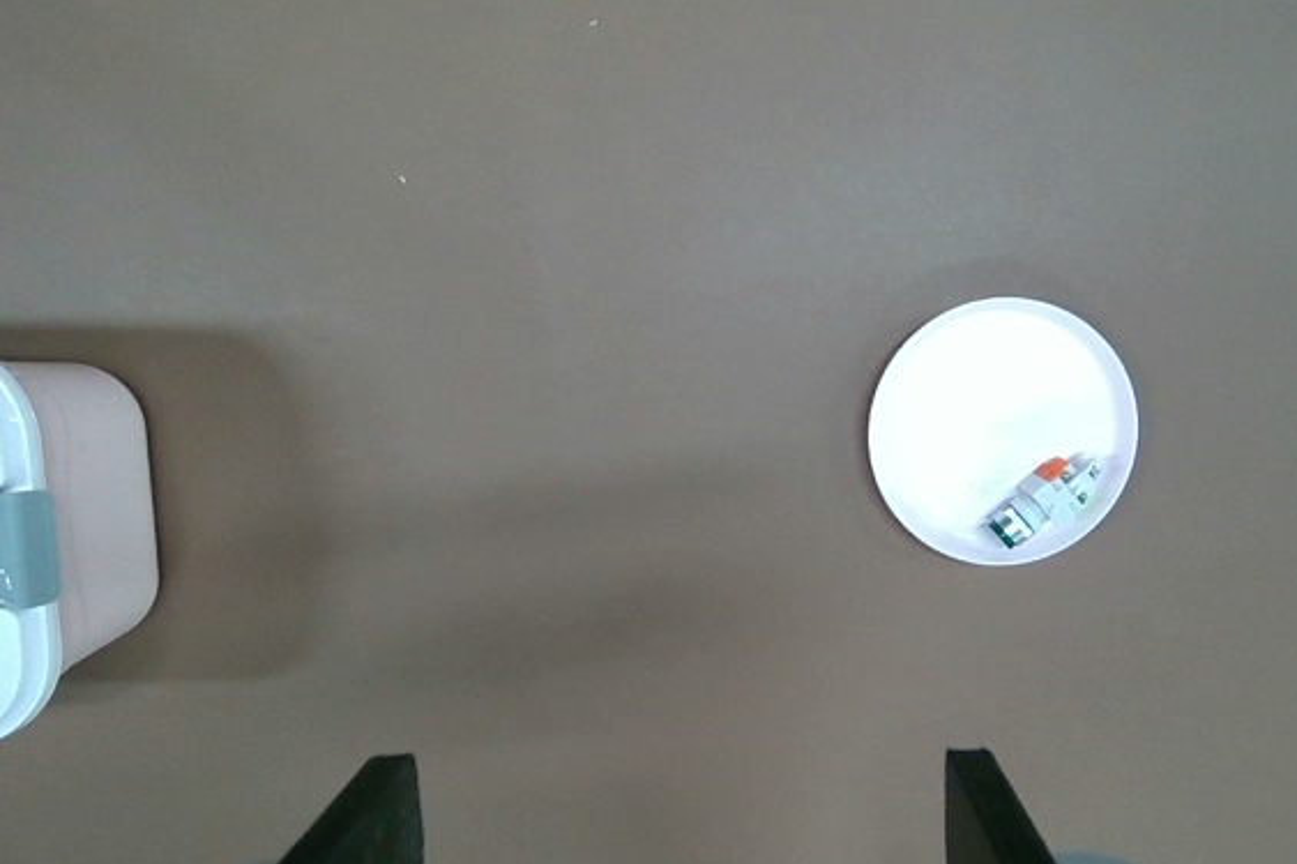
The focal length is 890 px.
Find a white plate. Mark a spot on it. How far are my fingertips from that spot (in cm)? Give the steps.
Where the fingertips would meet: pixel (683, 768), depth ≈ 16.4 cm
White plate: pixel (1005, 383), depth ≈ 62.0 cm
Ahead = object depth - fingertip depth = 62.0 - 16.4 = 45.6 cm
Right of the fingertips ≈ 19.4 cm
Down from the fingertips ≈ -10.1 cm
Distance = √(ahead² + right² + down²) = √(45.6² + 19.4² + (-10.1)²) = 50.6 cm
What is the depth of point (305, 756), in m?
0.663
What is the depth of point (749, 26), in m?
0.595
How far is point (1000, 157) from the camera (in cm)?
60.4
